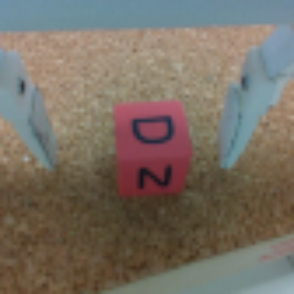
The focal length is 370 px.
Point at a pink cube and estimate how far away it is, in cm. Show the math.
Location: (155, 145)
Edge pixels: (154, 103), (154, 194)
Size in the image = 194 − 103 = 91 px
Actual size ≈ 4.5 cm
Depth = focal length × actual size ÷ size in the image = 370 × 4.5 ÷ 91 = 18.3 cm
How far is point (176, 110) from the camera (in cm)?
17.9
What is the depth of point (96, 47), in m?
0.253
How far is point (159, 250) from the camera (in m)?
0.175
